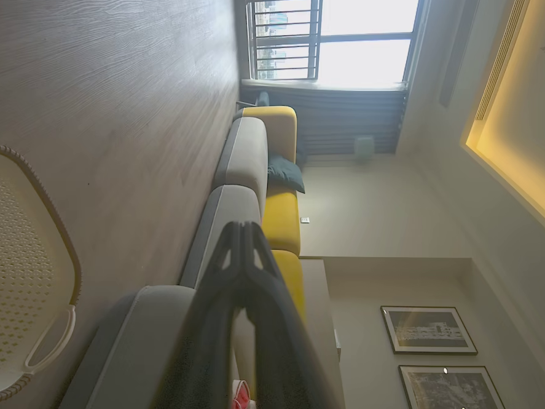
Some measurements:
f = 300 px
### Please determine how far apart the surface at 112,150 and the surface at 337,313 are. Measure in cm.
225.6 cm

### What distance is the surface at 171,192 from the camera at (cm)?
133.6 cm

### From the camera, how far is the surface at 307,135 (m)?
3.937 m

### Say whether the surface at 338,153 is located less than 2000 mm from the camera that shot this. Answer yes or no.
No

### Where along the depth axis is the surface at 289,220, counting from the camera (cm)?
252.3 cm

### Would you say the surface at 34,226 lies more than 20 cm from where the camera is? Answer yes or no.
Yes

